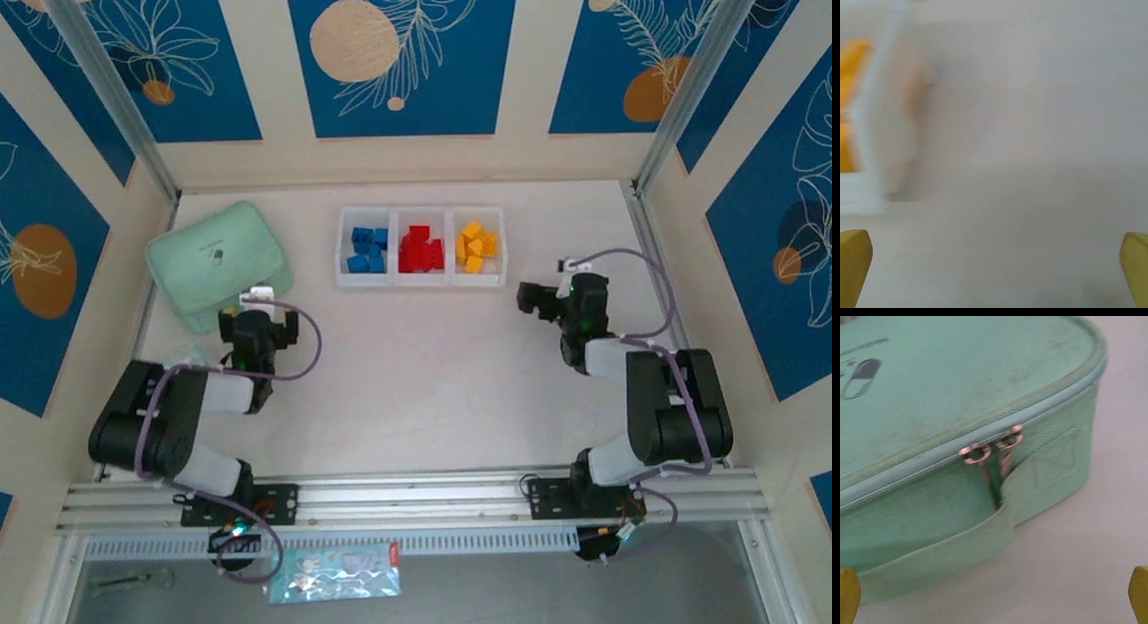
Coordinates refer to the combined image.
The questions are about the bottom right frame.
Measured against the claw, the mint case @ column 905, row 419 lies left.
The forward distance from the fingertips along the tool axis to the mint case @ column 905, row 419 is 0.059 m.
